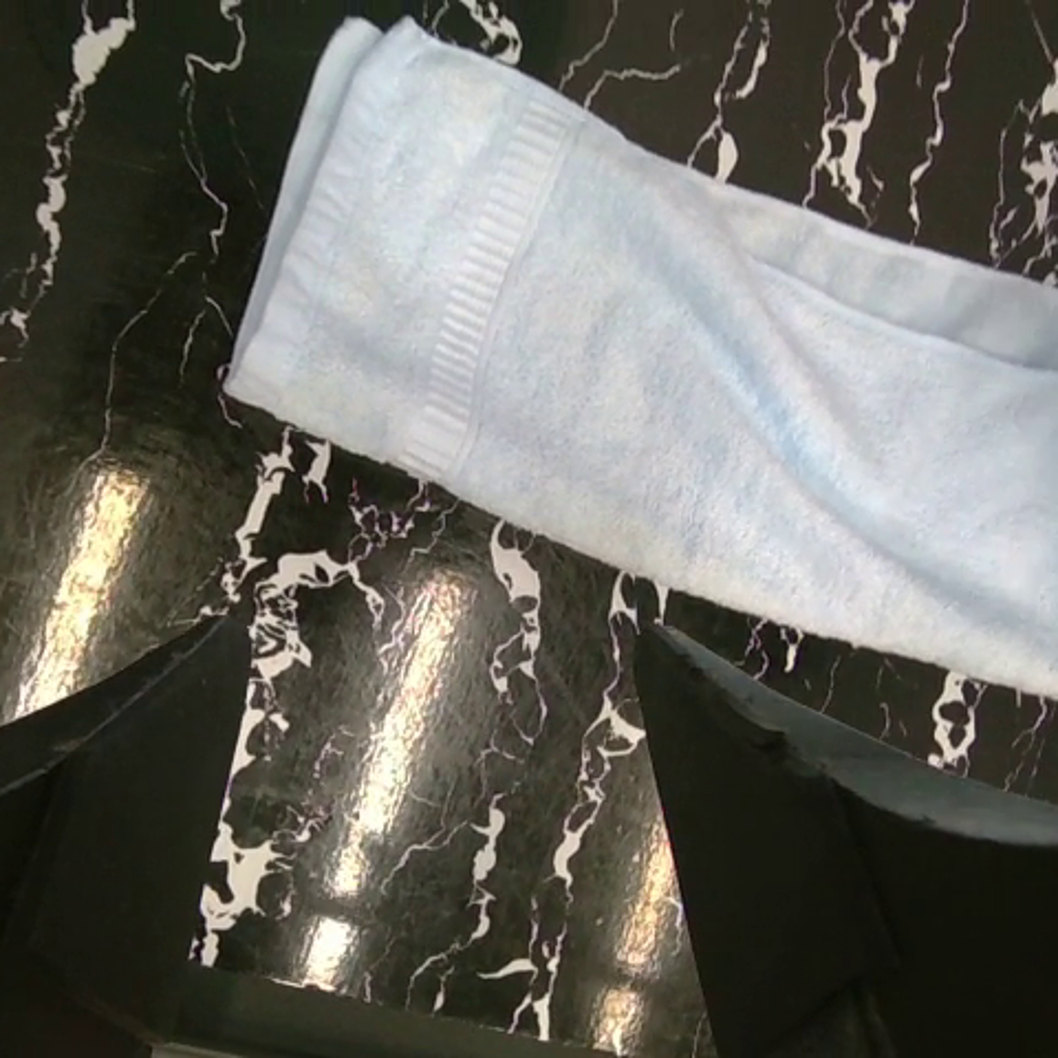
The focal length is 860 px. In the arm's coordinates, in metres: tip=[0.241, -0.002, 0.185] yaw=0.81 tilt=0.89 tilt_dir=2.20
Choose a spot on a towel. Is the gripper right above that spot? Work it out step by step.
Towel: at (814, 424)
Spot straight below the gripper: (340, 587)
Gap right in the image ≈ 0.185 m
Gap up in the image ≈ 0.067 m
Image right, in the arm's axes = (cos(yaw), sin(yaw)) = (cos(0.81), sin(0.81)) = (0.689, 0.724)
Image up, in the arm's axes = (-sin(yaw), cos(yaw)) = (-0.724, 0.689)
Move = gap right × image right + gap up × image up = 0.185 × (0.689, 0.724) + 0.067 × (-0.724, 0.689) = (0.079, 0.180) m
New position = tip + move = (0.241, -0.002) + (0.079, 0.180) = (0.320, 0.178) m
Length of the move = √(0.079² + 0.180²) = 0.197 m
Lined up (within 0.02 m)? 0.197 ≥ 0.02, so no
